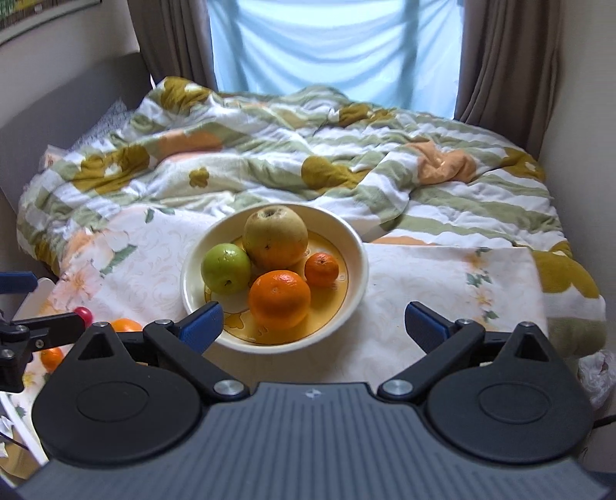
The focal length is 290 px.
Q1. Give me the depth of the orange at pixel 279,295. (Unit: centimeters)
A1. 23.8 centimeters

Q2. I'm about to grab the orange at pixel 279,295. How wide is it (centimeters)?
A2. 5.5 centimeters

